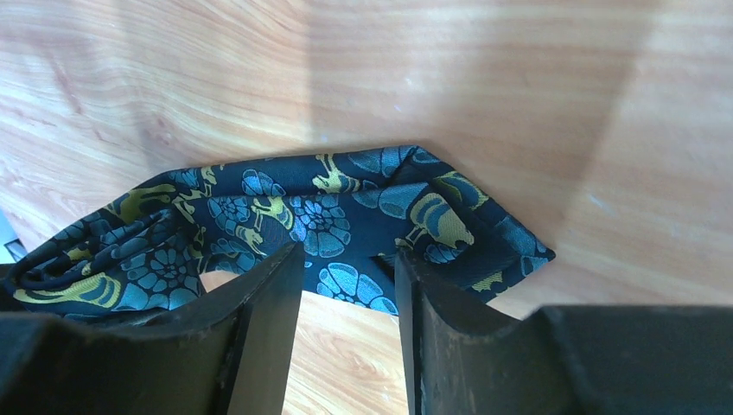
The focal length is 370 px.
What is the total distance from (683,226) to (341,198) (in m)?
0.104

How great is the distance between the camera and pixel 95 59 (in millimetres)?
201

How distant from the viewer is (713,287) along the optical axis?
0.327ft

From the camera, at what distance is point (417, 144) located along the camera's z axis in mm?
125

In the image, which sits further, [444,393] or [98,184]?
[98,184]

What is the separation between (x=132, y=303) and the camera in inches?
6.45

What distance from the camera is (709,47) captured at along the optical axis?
0.079m

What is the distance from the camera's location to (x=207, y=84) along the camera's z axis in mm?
165

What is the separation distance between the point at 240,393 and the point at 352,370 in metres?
0.153

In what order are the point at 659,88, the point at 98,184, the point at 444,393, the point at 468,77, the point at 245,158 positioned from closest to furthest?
1. the point at 444,393
2. the point at 659,88
3. the point at 468,77
4. the point at 245,158
5. the point at 98,184

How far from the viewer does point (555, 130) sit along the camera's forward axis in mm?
101

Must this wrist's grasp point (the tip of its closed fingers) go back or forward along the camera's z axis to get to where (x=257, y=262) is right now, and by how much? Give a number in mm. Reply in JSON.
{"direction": "forward", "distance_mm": 42}

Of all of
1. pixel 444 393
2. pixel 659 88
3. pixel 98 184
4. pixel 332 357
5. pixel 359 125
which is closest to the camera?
pixel 444 393

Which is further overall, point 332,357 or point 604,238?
point 332,357

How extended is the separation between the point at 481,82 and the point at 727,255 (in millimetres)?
77

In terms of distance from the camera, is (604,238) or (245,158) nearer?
(604,238)

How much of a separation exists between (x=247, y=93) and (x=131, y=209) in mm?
96

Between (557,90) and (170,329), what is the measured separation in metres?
0.104

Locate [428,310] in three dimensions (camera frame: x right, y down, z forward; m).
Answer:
(0.014, 0.023, 0.080)

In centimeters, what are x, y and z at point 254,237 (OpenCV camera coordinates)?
(-5.3, 1.5, 18.0)

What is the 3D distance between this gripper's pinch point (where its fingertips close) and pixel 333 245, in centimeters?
1.1

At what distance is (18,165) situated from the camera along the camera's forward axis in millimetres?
355

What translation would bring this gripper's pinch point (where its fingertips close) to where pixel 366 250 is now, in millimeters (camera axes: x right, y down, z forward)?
(7, 0, 2)

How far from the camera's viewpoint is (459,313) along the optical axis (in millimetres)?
77

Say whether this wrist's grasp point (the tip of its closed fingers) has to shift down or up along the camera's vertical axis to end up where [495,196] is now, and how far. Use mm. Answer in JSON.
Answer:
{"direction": "up", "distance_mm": 21}

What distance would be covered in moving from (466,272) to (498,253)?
0.013m

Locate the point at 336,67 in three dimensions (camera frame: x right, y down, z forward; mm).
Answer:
(-9, -48, 127)
